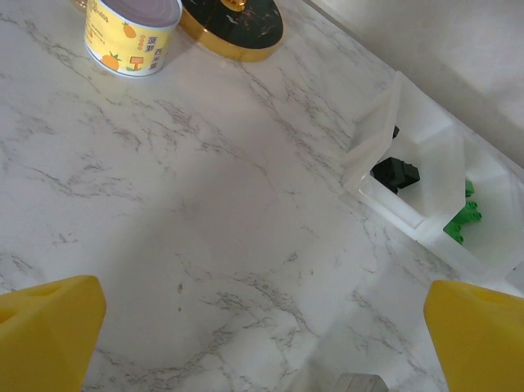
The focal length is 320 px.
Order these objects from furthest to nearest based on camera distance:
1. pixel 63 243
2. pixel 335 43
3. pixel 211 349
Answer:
pixel 335 43, pixel 211 349, pixel 63 243

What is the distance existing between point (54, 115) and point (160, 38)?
0.109 meters

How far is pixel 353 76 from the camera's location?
0.506m

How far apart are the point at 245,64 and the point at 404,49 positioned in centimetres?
34.9

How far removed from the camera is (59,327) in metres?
0.074

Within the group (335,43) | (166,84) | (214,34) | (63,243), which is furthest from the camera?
(335,43)

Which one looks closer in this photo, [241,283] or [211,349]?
[211,349]

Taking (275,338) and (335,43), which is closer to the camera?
(275,338)

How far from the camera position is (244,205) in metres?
0.314

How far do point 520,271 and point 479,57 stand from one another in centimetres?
36.8

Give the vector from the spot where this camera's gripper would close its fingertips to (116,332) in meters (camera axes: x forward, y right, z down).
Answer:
(0.127, -0.102, 0.067)

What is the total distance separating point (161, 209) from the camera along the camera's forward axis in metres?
0.272

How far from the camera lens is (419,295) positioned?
39.1 centimetres

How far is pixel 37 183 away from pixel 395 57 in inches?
23.58

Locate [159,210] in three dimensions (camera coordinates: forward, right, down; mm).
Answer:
(270, -86, 13)

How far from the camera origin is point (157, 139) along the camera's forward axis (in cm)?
29.4

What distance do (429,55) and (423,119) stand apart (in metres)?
0.206

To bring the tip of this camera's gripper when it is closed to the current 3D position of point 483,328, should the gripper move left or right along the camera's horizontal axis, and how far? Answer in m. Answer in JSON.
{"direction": "right", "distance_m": 0.051}

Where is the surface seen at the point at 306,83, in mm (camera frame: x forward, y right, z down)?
(440, 63, -154)

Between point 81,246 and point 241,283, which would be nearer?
point 81,246

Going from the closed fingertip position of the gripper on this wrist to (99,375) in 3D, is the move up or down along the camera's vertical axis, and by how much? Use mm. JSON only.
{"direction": "down", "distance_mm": 89}

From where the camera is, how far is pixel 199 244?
0.277m

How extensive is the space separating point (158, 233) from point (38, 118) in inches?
5.11

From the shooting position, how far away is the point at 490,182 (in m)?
0.480

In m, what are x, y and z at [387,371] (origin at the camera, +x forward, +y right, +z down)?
(0.325, 0.130, 0.181)

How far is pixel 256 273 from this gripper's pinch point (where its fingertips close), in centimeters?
20.3

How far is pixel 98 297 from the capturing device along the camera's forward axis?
0.092 meters
